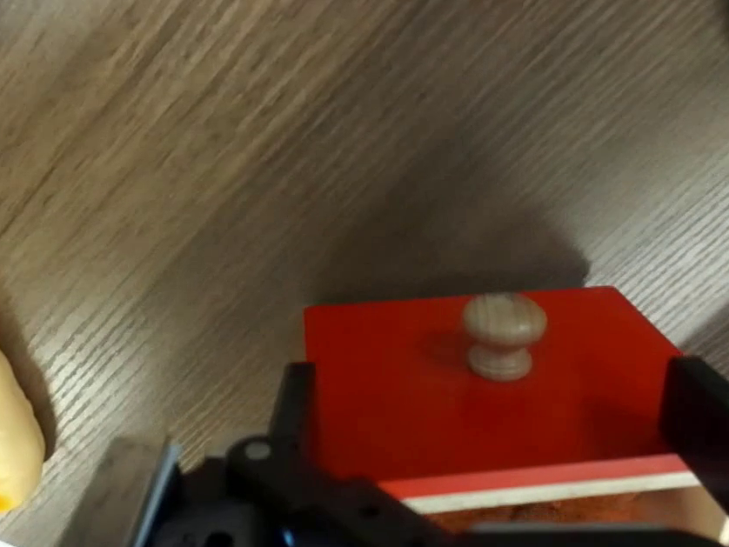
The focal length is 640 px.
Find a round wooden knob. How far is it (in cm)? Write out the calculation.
Pixel: (503, 316)
Edges: (504, 293), (504, 381)
Size in pixels = 381 - 293 = 88 px
Physical size ≈ 2.6 cm
Depth = focal length · physical size / size in pixels = 640 · 2.6 / 88 = 18.9 cm
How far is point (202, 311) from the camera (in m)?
0.229
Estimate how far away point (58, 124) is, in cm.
19.4
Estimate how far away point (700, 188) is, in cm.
22.6
